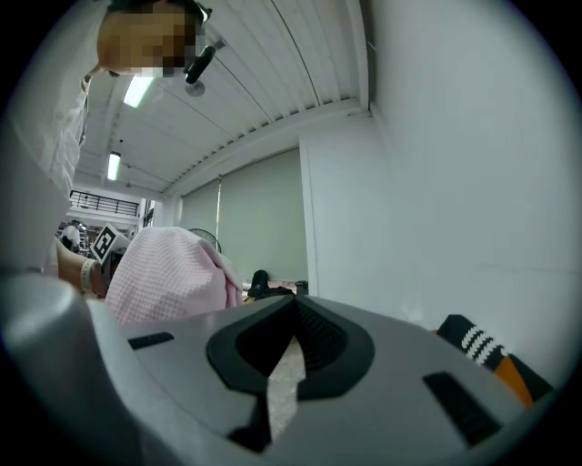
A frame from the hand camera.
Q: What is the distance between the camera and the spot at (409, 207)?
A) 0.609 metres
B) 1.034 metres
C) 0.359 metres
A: B) 1.034 metres
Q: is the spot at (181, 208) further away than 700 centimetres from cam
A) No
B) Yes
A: A) No
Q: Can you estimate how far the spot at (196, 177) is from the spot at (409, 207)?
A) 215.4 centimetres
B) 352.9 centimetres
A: B) 352.9 centimetres
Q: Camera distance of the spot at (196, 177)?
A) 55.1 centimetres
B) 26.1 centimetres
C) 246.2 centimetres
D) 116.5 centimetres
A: C) 246.2 centimetres
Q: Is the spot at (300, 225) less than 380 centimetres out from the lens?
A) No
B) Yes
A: B) Yes
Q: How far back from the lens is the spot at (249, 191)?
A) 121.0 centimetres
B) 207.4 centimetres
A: B) 207.4 centimetres
